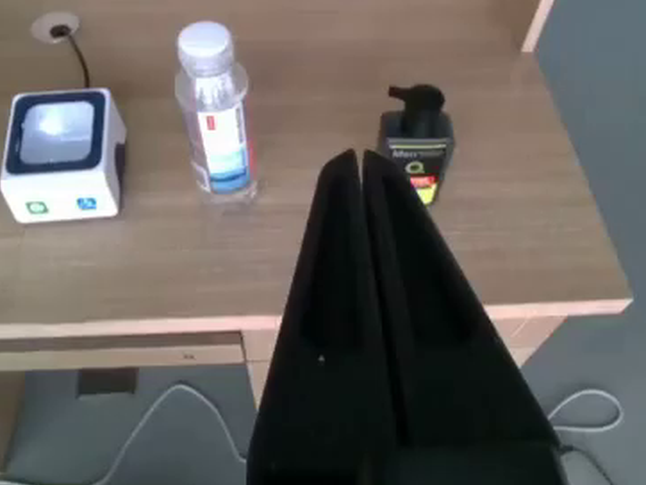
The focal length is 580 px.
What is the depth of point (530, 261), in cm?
56.0
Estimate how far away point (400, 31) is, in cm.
74.8
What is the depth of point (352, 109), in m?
0.66
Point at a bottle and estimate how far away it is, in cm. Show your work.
Location: (414, 129)
Edge pixels: (379, 135), (452, 150)
Span in pixels = sqrt((452 - 379)^2 + (150 - 135)^2) = 75 px
Real span ≈ 6.6 cm
Depth = focal length * real span / span in pixels = 580 * 6.6 / 75 = 51.0 cm
